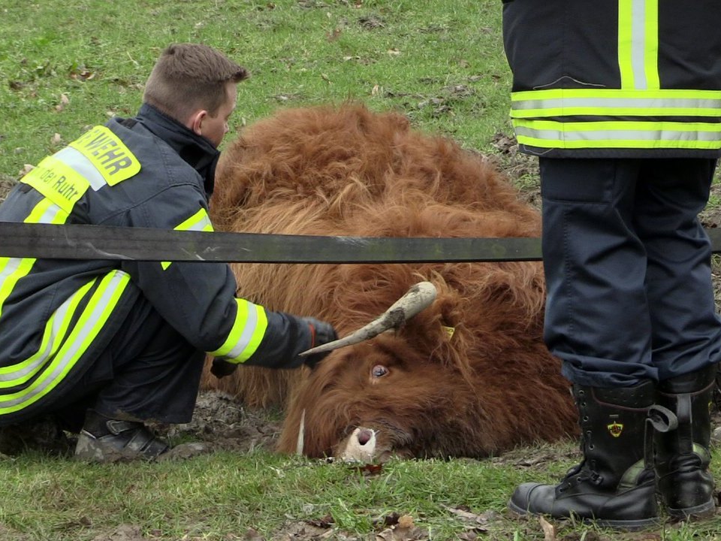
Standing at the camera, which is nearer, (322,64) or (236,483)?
(236,483)

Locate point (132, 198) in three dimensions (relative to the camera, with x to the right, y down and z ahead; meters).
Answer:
(-0.86, -0.27, 8.05)

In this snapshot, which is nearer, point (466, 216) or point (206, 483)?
point (206, 483)

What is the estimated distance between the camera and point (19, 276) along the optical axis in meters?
8.01

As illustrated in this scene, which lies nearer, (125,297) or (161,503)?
(161,503)

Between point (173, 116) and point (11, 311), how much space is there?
3.92 feet

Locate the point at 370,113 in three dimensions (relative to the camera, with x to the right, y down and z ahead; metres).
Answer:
(0.06, -0.90, 12.27)

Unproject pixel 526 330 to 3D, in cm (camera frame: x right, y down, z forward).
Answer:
(71, 26, 920)

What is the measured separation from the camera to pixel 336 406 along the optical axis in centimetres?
839

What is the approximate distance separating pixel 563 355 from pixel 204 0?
22.3 metres

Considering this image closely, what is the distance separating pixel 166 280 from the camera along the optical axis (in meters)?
7.92

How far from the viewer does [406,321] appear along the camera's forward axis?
8.66 metres

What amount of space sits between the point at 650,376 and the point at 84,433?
12.0ft

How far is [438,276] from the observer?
9214 millimetres

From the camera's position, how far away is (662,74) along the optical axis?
5.25 meters

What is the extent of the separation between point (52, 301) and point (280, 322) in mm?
907

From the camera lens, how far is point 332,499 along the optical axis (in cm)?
612

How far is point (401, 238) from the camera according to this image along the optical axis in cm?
642

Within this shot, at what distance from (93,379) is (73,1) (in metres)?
19.3

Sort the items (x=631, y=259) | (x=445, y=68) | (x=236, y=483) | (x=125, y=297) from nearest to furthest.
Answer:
(x=631, y=259) → (x=236, y=483) → (x=125, y=297) → (x=445, y=68)

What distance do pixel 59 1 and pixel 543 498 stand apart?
2219cm

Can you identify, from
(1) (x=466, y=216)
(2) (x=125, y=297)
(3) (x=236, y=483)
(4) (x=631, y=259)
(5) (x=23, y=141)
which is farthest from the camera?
(5) (x=23, y=141)

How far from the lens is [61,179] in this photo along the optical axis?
821cm
